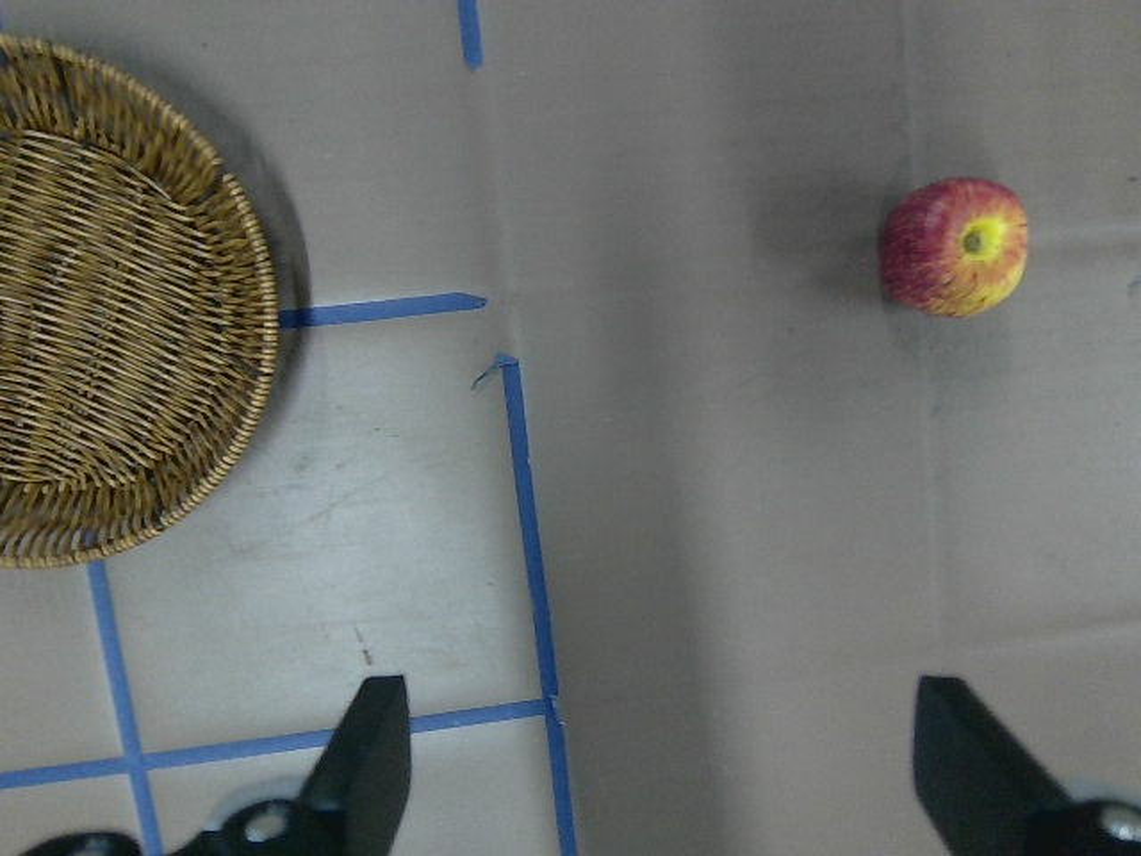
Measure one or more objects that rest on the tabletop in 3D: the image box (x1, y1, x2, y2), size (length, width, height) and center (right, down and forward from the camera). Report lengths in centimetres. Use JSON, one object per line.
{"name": "red apple", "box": [879, 178, 1027, 317], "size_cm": [6.7, 5.6, 6.2], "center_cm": [19.4, -9.3, 43.6]}

